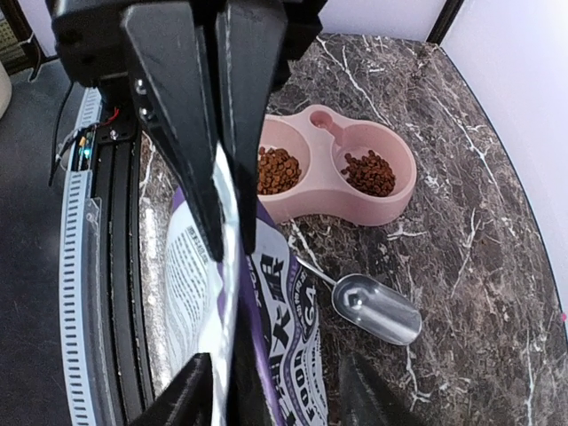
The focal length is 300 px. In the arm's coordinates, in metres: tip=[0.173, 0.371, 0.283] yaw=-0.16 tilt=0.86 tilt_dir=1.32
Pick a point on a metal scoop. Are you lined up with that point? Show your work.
Metal scoop: at (377, 308)
Spot straight below the gripper: (267, 359)
Offset right in the image: about 0.137 m
Offset up in the image: about 0.040 m
Image right, in the arm's axes = (cos(yaw), sin(yaw)) = (cos(-0.16), sin(-0.16)) = (0.987, -0.159)
Image up, in the arm's axes = (-sin(yaw), cos(yaw)) = (0.159, 0.987)
Move = offset right * image right + offset up * image up = 0.137 * (0.987, -0.159) + 0.040 * (0.159, 0.987) = (0.142, 0.018) m
Target = tip + move = (0.173, 0.371) + (0.142, 0.018) = (0.315, 0.389) m
Distance to move = sqrt(0.142^2 + 0.018^2) = 0.143 m
Lined up (within 0.02 m)? 0.143 >= 0.02, so no
